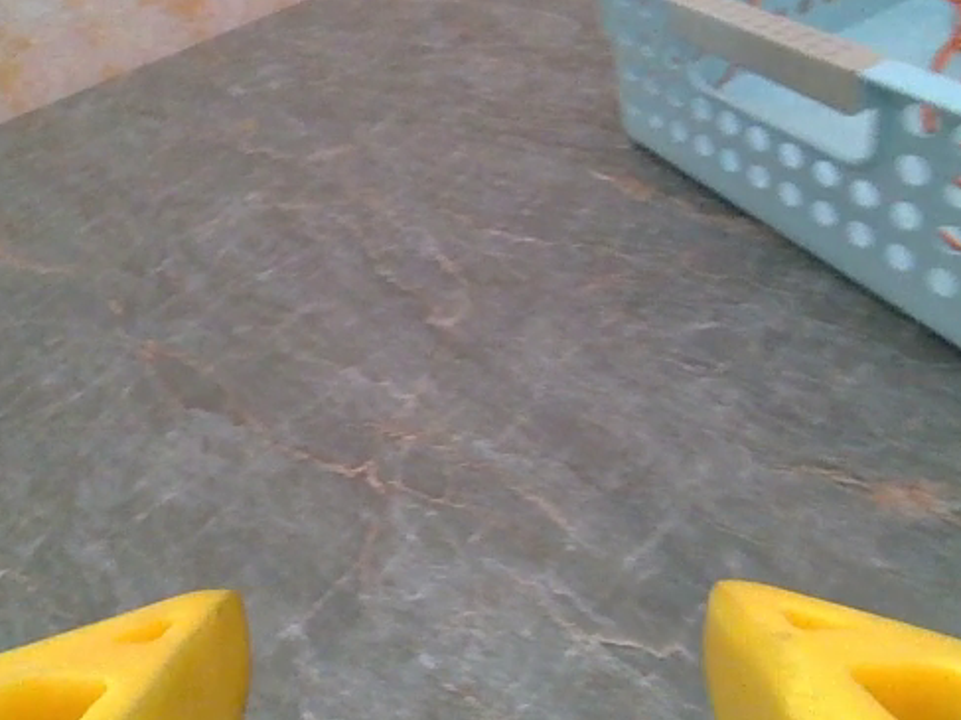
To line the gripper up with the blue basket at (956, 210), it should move 12 centimeters right and 1 centimeter up.
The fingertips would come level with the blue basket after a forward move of 12 centimeters.
